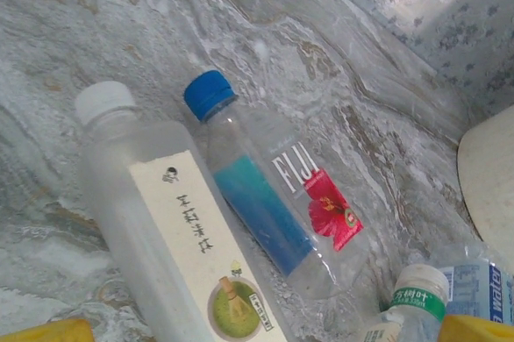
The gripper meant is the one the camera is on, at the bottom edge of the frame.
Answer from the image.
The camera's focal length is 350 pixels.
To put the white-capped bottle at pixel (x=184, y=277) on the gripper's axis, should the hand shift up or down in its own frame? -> down
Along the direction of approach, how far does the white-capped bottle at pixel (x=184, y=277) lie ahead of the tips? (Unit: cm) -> 5.6
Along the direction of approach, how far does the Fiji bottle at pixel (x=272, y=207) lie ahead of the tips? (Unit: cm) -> 12.1
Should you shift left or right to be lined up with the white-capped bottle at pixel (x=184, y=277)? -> left
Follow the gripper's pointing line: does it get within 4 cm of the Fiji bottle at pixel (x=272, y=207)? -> yes
